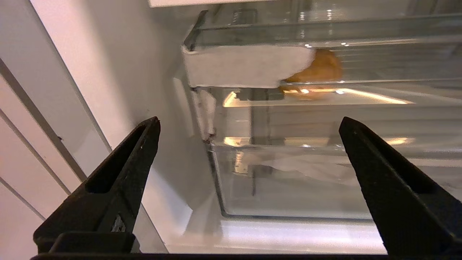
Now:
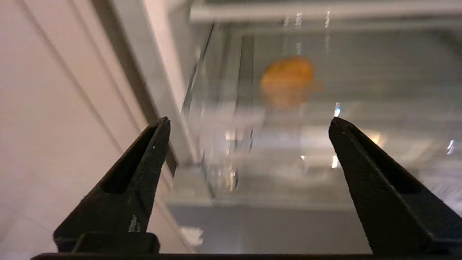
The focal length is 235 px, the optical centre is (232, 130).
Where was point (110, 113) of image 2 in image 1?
[29, 184]
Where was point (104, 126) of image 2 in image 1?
[25, 203]
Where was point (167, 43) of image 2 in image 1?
[93, 60]
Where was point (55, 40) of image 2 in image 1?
out of view
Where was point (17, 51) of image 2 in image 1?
out of view
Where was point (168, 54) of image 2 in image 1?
[98, 86]
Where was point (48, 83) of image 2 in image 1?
out of view
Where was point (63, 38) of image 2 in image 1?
out of view
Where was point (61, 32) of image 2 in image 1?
out of view
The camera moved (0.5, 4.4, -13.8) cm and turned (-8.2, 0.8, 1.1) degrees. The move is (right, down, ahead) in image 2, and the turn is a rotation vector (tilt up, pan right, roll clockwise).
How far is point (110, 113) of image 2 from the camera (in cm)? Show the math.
Same point in image 1: (29, 184)
Lens distortion: small
With the camera's turn undone = (29, 184) rotated by (8.2, -0.8, -1.1) degrees = (29, 154)
Disparity in x = 29 − 110 = -81 px
Pixels from centre = 29 − 232 = -203 px
Depth = (focal length × move right − pixels from centre × move ahead) ÷ disparity = (235 × 0.5 − (-203) × (-13.8)) ÷ (-81) = (117.5 − 2801.4) ÷ (-81) = -2683.9 ÷ (-81) = 33.1 cm
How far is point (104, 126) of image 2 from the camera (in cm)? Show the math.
Same point in image 1: (25, 203)
Lens distortion: small
With the camera's turn undone = (25, 203) rotated by (8.2, -0.8, -1.1) degrees = (27, 172)
Disparity in x = 27 − 104 = -77 px
Pixels from centre = 27 − 232 = -205 px
Depth = (focal length × move right − pixels from centre × move ahead) ÷ disparity = (235 × 0.5 − (-205) × (-13.8)) ÷ (-77) = (117.5 − 2829) ÷ (-77) = -2711.5 ÷ (-77) = 35.2 cm
